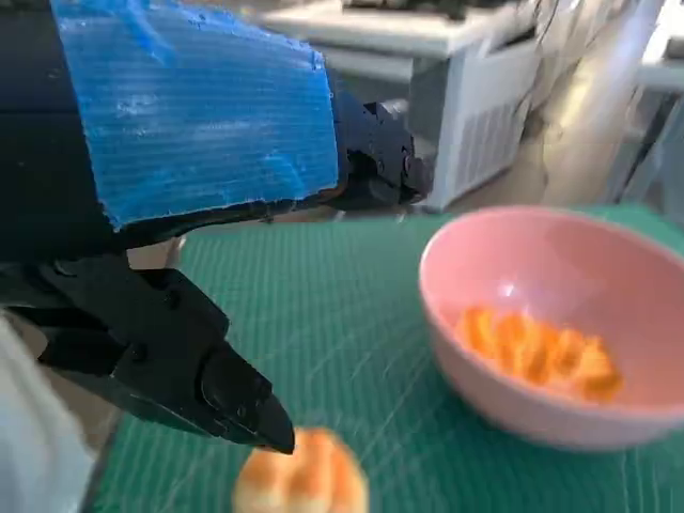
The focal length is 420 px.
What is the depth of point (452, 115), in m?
1.344
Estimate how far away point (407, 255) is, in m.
0.447
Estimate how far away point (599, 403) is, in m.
0.257
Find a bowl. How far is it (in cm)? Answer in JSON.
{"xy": [556, 278], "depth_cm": 34.4}
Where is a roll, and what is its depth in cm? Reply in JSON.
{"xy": [301, 486], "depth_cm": 21.6}
